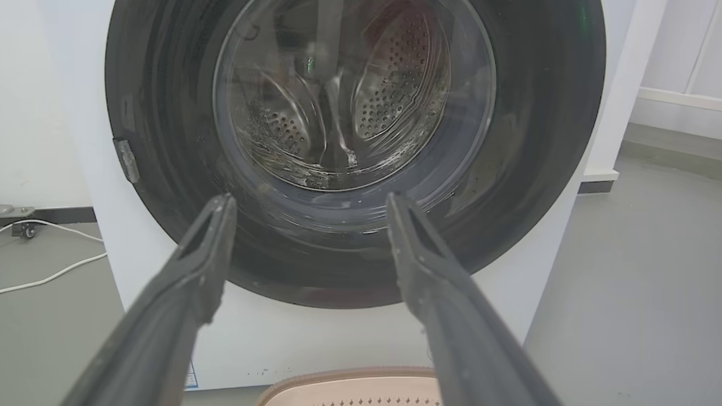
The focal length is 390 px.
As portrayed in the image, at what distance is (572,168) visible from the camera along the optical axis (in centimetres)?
44.3

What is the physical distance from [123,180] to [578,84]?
0.489 metres

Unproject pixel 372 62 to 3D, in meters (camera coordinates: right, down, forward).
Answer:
(0.012, -0.162, 0.442)

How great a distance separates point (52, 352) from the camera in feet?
2.206

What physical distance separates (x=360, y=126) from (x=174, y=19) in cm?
24.3

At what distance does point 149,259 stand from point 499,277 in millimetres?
481

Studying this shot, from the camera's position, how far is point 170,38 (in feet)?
1.085

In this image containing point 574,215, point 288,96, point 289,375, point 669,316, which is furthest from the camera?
point 574,215

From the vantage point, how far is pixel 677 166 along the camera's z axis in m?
1.528

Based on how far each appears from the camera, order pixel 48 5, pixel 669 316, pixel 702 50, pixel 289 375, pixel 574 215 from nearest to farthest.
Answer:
pixel 48 5
pixel 289 375
pixel 669 316
pixel 574 215
pixel 702 50

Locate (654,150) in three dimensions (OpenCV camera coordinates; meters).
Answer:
(1.130, -0.206, 1.579)

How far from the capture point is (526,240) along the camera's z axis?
1.826 feet

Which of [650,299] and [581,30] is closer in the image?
[581,30]

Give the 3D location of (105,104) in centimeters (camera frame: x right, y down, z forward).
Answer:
(-25.9, -10.0, 36.0)

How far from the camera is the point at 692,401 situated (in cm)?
69.2

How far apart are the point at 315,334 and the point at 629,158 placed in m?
1.542

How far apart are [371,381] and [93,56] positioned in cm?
50.5

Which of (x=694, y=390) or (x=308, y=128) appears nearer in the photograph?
(x=308, y=128)

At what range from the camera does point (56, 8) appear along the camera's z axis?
1.031 feet

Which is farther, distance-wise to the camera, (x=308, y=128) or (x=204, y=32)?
(x=308, y=128)

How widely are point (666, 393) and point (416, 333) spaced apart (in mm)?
462

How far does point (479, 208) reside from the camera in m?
0.465

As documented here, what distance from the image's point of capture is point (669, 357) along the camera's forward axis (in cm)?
76.9
